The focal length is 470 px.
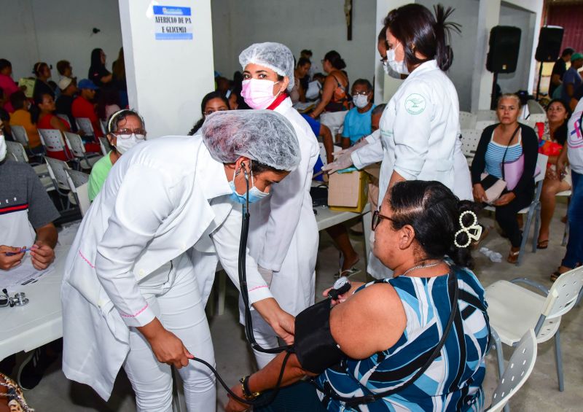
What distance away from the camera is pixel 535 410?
2.29 m

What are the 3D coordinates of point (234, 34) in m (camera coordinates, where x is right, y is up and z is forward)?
(-1.40, 4.18, 11.56)

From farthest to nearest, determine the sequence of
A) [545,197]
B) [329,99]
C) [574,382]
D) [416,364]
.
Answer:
[329,99] → [545,197] → [574,382] → [416,364]

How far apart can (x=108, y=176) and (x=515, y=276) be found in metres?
3.24

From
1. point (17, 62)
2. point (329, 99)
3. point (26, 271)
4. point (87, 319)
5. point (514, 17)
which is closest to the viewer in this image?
point (87, 319)

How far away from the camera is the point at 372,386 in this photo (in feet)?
4.09

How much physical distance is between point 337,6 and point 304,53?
1313 millimetres

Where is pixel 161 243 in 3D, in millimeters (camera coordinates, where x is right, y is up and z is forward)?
(-387, -113, 1410)

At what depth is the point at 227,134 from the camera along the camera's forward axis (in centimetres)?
132

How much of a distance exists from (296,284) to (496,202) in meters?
2.43

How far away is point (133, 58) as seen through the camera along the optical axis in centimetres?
280

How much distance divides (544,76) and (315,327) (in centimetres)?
1368

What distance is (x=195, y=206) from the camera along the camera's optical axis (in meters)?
1.39

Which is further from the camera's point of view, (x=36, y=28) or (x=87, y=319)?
(x=36, y=28)

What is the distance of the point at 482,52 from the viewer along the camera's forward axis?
24.1 ft

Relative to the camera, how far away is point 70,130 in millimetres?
6191

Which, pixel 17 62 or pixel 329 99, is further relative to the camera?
pixel 17 62

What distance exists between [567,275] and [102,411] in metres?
2.16

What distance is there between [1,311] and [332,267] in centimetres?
252

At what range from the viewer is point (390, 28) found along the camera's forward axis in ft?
7.36

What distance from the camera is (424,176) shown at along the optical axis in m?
2.31

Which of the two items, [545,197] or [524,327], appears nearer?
[524,327]

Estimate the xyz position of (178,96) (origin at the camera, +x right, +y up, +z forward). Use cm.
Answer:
(-73, 71, 309)
